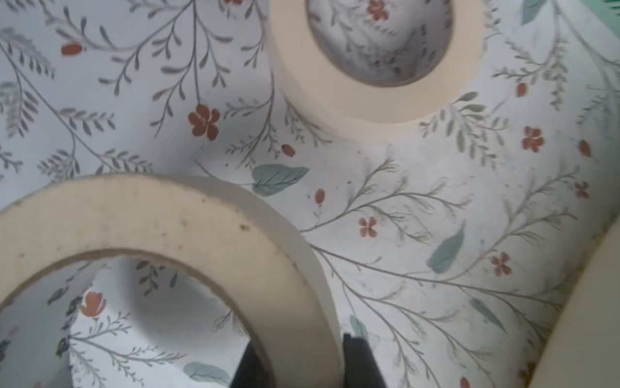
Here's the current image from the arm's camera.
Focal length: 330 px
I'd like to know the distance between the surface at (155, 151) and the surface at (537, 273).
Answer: 236 millimetres
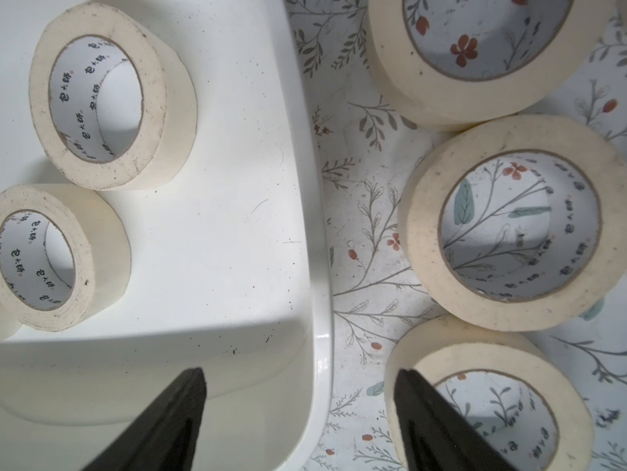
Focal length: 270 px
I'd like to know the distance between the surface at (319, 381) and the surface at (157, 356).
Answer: 198 millimetres
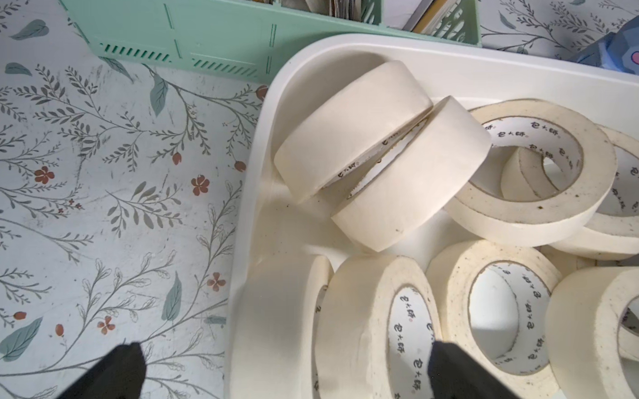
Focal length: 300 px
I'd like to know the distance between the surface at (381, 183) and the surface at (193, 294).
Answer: 169 millimetres
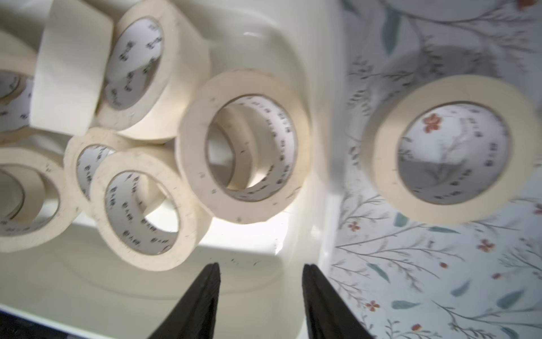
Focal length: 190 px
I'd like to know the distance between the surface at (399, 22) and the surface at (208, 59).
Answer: 178 millimetres
